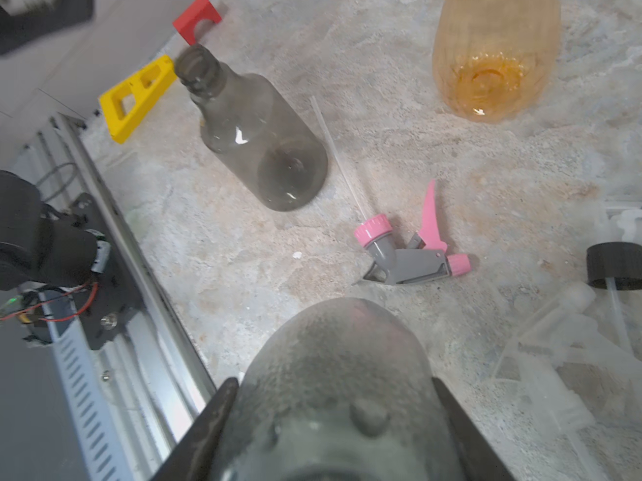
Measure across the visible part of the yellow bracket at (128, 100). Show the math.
True span ≈ 12.6 cm
Endpoints: (107, 125), (166, 55)
Span in the image = √((166 - 107)² + (125 - 55)²) = 92 px
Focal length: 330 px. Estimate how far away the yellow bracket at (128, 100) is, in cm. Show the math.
Depth = focal length · true span / span in the image = 330 · 12.6 / 92 = 45.2 cm
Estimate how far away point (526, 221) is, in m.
0.260
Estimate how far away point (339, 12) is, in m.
0.413
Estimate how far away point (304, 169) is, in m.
0.303
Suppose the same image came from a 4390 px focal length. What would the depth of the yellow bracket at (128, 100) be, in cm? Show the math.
Depth = focal length · true span / span in the image = 4390 · 12.6 / 92 = 601.2 cm
